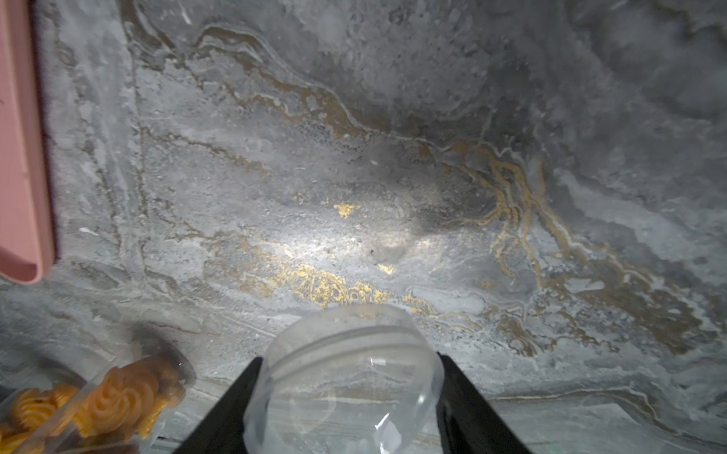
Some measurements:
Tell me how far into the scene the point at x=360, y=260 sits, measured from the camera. Roughly 147 millimeters.
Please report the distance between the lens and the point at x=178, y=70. Roughly 120 millimeters.
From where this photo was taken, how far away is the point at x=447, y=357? Roughly 96 millimeters.
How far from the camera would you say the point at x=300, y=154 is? Roughly 127 millimeters.
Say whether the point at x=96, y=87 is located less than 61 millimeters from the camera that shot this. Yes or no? No.
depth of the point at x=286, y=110 Roughly 120 millimeters.
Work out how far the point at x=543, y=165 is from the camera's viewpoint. Roughly 112 millimeters.
